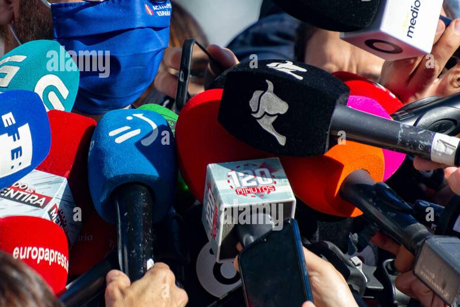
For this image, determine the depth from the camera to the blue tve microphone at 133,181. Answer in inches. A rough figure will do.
about 37 in
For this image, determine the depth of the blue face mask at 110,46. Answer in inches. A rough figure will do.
about 42 in
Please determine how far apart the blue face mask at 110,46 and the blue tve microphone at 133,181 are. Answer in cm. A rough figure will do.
about 17 cm
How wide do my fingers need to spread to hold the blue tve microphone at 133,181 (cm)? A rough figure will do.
about 6 cm
